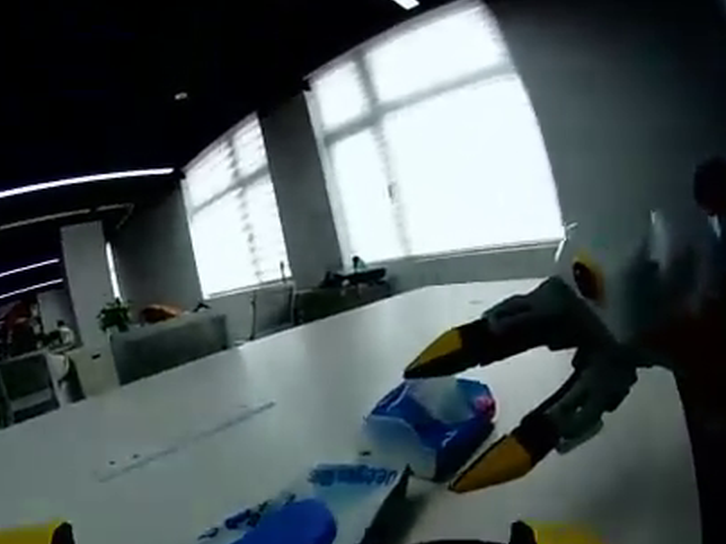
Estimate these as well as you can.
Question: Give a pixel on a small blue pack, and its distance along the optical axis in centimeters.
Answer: x=426, y=422, 32 centimeters

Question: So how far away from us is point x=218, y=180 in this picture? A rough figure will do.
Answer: 422 centimeters

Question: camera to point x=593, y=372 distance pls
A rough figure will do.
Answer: 19 centimeters

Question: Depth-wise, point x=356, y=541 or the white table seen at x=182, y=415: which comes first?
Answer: Point x=356, y=541

